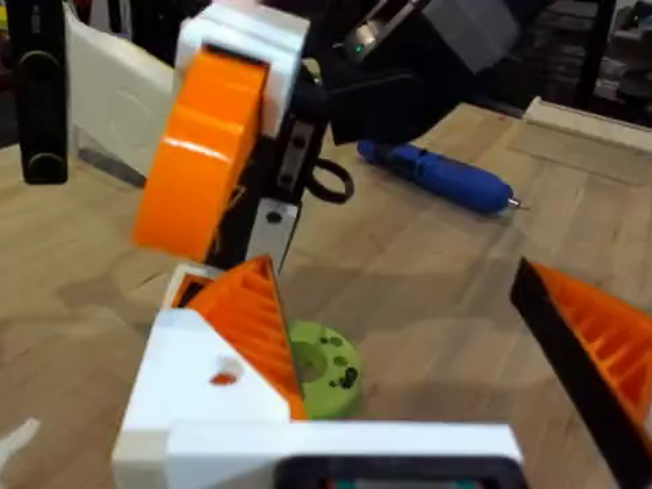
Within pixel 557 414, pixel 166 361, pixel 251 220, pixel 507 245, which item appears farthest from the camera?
pixel 507 245

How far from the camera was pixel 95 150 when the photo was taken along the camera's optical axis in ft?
1.883

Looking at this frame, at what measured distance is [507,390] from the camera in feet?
1.230

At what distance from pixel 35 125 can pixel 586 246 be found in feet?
1.771

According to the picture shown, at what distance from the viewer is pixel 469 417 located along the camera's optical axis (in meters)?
0.350

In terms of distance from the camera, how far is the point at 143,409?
0.097 m

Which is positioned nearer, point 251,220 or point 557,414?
point 251,220

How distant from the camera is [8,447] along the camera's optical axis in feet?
0.916

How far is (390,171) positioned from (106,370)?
440 mm

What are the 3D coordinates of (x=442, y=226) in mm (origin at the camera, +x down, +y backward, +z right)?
(-20, -560, 128)

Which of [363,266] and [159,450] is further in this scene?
[363,266]

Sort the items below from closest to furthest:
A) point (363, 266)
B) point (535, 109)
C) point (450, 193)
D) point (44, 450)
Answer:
point (44, 450)
point (363, 266)
point (450, 193)
point (535, 109)

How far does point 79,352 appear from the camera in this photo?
344mm

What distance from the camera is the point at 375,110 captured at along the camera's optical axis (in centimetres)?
25.9

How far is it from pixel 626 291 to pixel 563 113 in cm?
50.2

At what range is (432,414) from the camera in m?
0.348

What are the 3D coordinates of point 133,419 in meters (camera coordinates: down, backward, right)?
(0.035, -0.095, -0.038)

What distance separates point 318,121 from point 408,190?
0.430 m

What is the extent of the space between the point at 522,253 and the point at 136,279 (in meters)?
0.388

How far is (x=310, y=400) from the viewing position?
317mm

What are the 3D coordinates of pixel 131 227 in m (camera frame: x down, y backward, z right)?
(-0.017, -0.478, -0.194)

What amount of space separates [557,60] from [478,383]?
6.082 feet

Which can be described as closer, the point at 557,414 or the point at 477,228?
the point at 557,414
